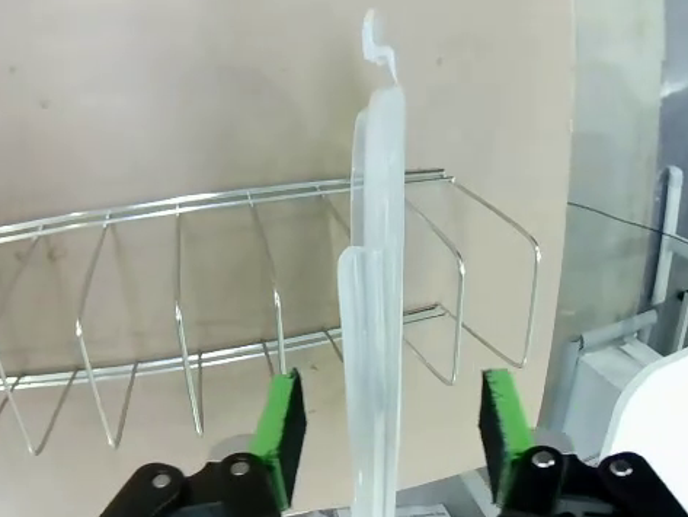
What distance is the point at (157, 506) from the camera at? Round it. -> 4 in.
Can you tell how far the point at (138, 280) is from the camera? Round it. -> 11 in.
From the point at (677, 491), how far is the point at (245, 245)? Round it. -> 25 in.
